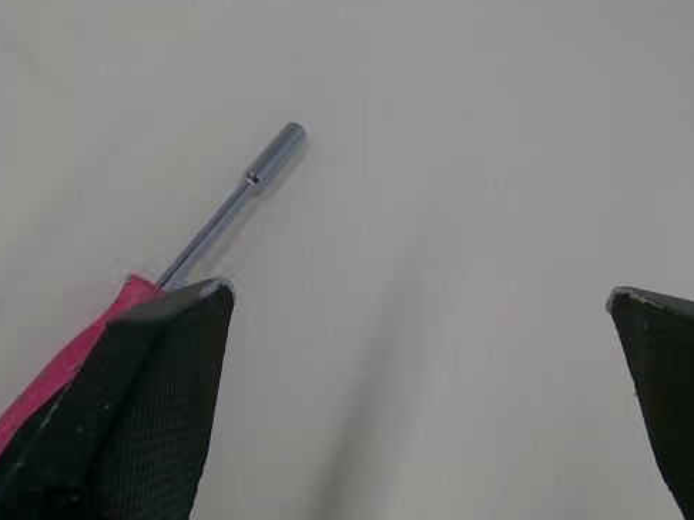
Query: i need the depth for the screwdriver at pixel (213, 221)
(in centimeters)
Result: About 18.7 centimeters.
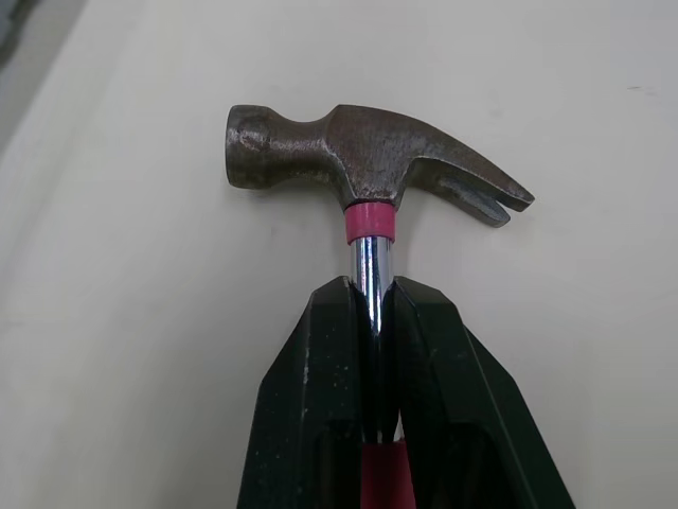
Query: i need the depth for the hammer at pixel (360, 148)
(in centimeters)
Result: About 10.0 centimeters.
